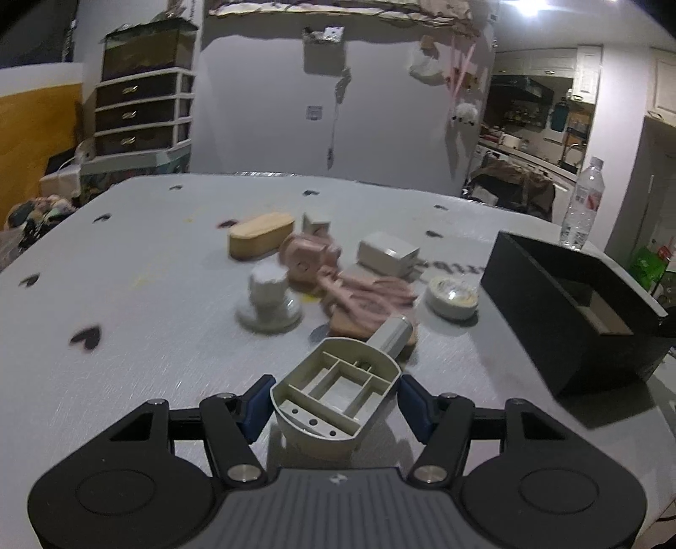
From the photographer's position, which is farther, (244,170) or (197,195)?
(244,170)

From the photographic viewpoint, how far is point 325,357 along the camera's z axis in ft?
0.487

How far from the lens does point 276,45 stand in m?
0.816

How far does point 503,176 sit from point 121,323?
4.406 ft

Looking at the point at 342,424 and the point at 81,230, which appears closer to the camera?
the point at 342,424

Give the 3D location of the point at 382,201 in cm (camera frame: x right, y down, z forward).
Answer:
(8.2, -19.2, 54.0)

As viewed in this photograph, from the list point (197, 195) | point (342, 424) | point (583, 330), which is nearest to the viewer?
point (342, 424)

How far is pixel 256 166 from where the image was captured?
109.0 cm

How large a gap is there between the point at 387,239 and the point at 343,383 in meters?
0.222

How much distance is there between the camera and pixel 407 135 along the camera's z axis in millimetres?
1069

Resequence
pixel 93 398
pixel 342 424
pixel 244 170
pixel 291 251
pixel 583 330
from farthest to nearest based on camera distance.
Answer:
pixel 244 170, pixel 291 251, pixel 583 330, pixel 93 398, pixel 342 424

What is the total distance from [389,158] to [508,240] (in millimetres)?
983

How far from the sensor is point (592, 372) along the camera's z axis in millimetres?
191

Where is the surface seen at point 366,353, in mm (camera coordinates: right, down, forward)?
(14, 21, 149)

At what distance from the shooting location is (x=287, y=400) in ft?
0.430

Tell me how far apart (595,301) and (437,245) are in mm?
248

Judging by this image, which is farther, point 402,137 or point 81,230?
point 402,137

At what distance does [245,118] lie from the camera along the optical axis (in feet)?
3.206

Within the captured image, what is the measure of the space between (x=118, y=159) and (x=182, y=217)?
26.81 inches

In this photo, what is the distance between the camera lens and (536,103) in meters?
2.168

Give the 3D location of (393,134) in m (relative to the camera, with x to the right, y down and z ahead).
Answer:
(0.213, -0.665, 1.065)

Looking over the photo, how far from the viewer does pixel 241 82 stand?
2.915ft

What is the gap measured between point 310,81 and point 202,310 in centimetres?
106.7
